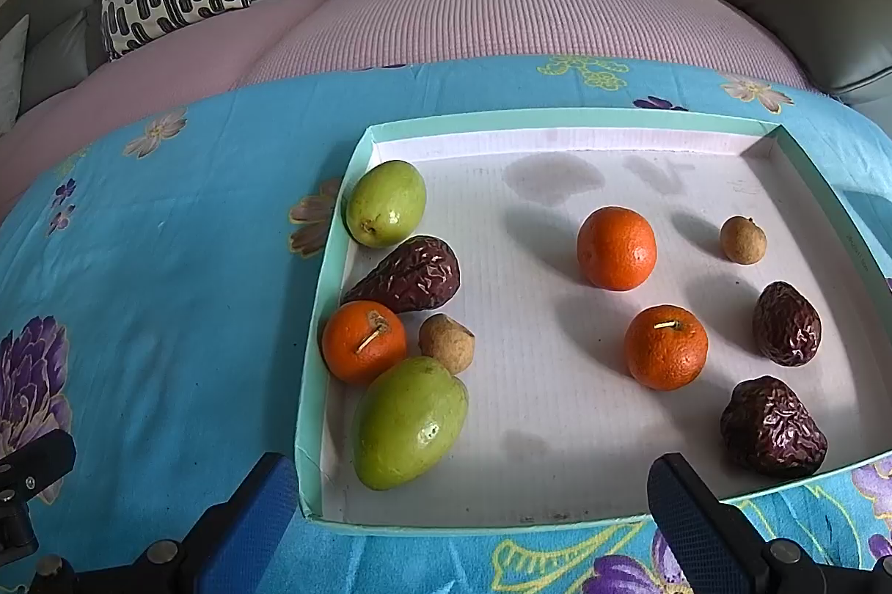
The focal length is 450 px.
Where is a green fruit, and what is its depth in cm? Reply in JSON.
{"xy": [412, 412], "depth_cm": 15.2}
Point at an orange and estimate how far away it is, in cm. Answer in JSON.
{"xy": [616, 240], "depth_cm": 18.3}
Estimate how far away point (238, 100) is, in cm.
36.4
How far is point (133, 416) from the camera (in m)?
0.193
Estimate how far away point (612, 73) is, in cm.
33.2
